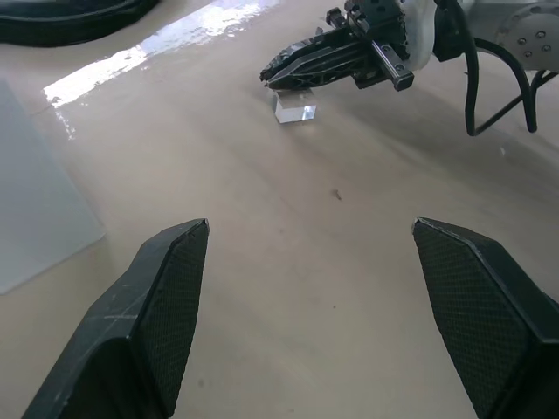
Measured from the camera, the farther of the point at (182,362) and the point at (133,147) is the point at (133,147).
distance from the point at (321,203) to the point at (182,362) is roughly 17.7 centimetres
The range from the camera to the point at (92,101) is 27.6 centimetres.
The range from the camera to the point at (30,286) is 19.7 centimetres.
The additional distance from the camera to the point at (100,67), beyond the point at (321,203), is 5.9 centimetres.
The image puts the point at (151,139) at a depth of 25.9 centimetres.
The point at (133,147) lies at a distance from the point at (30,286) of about 11.2 centimetres.
